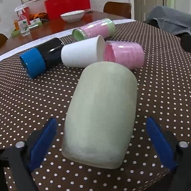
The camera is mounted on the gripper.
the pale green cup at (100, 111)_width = 6.8 centimetres.
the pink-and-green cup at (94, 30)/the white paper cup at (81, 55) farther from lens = The pink-and-green cup.
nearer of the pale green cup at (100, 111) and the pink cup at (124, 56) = The pale green cup.
